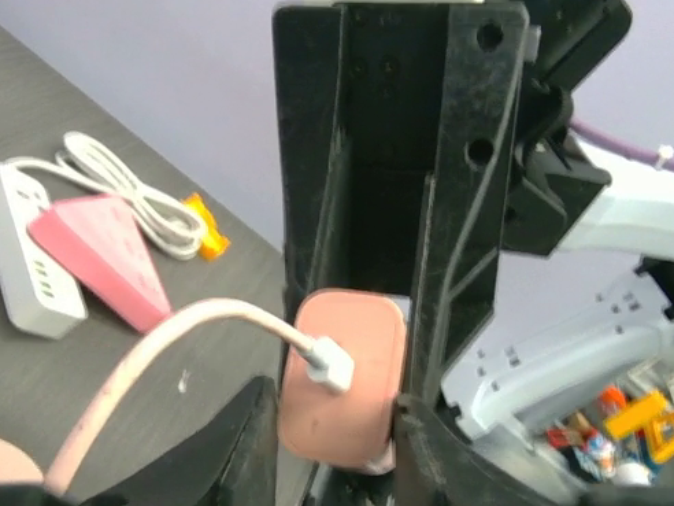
Q1. Quick one, camera's view: which side of the pink power strip at (86, 232) is closer to the gripper, left or right?
A1. right

Q2. If the image were cropped to keep only x < width / 2, would the pink power strip at (86, 232) be cut out?
A2. no

